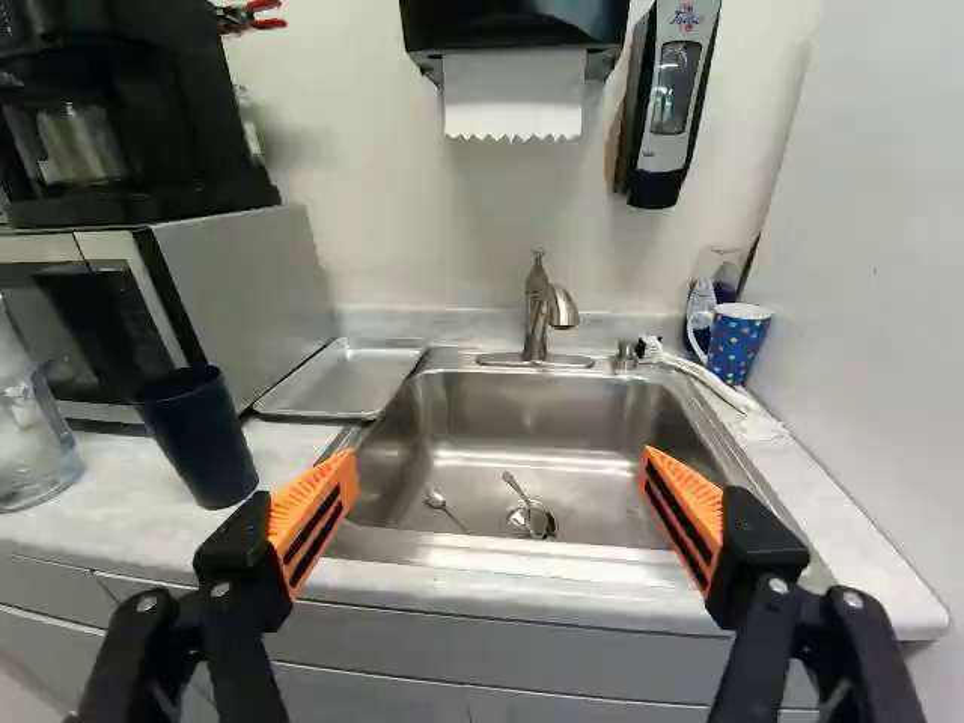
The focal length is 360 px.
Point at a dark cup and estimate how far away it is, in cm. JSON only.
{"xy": [199, 437], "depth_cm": 40.4}
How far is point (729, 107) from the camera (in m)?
0.632
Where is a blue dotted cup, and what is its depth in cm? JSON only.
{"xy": [735, 342], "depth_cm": 65.0}
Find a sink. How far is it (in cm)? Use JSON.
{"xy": [573, 428], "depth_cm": 79.0}
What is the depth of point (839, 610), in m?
0.096
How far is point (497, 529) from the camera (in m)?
0.670
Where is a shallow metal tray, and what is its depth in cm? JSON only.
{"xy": [342, 377], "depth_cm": 73.5}
